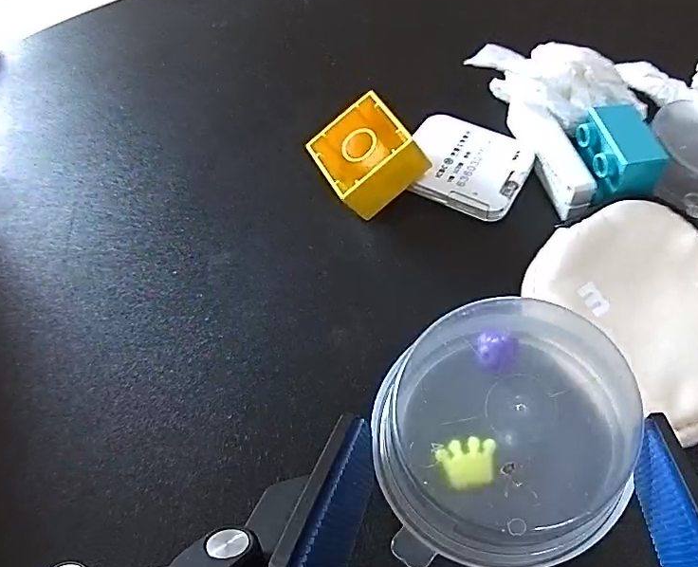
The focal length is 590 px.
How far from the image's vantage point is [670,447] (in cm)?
9.2

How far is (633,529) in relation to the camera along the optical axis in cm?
14.4

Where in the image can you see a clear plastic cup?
[505, 432]

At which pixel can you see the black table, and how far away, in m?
[119, 262], 0.215 m

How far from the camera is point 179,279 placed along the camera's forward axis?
0.208m

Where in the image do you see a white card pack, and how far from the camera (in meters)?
[474,181], 0.208 meters

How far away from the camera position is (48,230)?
0.229 meters

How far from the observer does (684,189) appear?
191 mm

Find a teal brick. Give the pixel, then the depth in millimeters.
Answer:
[616,148], 183 millimeters

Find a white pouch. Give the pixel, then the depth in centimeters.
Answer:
(664, 309), 16.4 centimeters

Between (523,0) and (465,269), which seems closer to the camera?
(465,269)

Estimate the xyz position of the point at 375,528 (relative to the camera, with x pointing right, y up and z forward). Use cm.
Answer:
(0.5, -6.9, 15.5)

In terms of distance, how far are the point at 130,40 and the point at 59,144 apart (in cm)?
8.3

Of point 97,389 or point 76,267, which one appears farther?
point 76,267

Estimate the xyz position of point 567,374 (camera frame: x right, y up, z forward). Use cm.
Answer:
(4.6, -2.0, 11.7)

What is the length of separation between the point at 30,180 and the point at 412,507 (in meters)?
0.233

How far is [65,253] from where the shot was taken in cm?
22.1

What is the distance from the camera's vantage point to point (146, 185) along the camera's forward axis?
0.773ft

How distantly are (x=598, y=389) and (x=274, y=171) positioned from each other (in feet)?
0.520

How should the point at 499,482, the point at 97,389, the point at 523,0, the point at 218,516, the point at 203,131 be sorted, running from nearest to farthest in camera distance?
the point at 499,482 → the point at 218,516 → the point at 97,389 → the point at 203,131 → the point at 523,0

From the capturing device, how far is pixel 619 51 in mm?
263

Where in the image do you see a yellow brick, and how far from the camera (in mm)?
[365, 153], 198 mm

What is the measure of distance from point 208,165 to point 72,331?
87 millimetres
